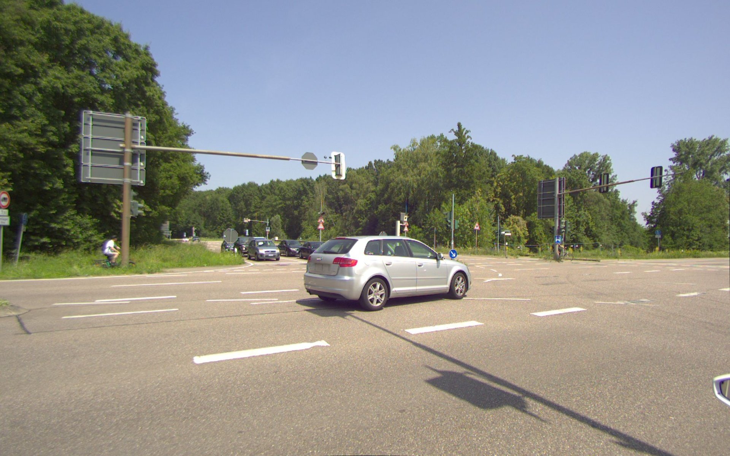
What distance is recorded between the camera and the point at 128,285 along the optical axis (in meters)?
10.4

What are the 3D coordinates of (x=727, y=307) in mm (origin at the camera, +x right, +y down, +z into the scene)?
(7783, 1597, 8101)

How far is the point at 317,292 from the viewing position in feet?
21.7

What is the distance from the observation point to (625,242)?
53.7 m

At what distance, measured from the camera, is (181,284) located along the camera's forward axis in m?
11.1

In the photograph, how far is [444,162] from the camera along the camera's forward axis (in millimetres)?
70699

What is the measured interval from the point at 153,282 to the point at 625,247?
198ft

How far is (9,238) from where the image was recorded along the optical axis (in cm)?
2127

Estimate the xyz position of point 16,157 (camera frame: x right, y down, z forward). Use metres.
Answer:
(-18.59, -3.71, 19.79)

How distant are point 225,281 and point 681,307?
11.9 m

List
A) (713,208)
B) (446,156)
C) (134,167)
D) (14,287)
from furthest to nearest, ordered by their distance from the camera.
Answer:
(713,208) → (446,156) → (134,167) → (14,287)

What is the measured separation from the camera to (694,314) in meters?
7.18

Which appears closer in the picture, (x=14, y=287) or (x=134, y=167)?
(x=14, y=287)

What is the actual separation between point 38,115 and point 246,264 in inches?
517

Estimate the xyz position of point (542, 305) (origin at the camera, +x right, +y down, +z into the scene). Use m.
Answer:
(3.67, 1.50, 7.87)

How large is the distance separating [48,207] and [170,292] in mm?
18385

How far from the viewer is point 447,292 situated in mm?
8480

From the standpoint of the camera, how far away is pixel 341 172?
2124 cm

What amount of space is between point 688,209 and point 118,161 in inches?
3770

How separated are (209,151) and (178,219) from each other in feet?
195

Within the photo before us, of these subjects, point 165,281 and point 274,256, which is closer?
point 165,281

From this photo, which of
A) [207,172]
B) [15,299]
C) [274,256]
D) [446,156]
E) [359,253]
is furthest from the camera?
[446,156]

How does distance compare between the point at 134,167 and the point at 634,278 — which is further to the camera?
the point at 134,167
